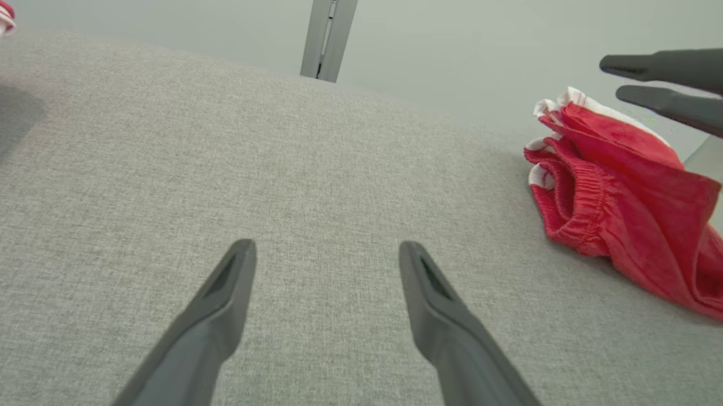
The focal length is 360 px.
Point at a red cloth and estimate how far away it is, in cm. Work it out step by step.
Position in the image: (625, 206)
Edges: (623, 274), (682, 165)
Apparent size = √((682 - 623)² + (274 - 165)²) = 124 px
True size ≈ 7.6 cm
Depth = focal length · true size / apparent size = 360 · 7.6 / 124 = 22.1 cm
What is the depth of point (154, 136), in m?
0.236
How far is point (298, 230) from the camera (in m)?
0.205
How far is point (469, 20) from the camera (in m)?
0.643
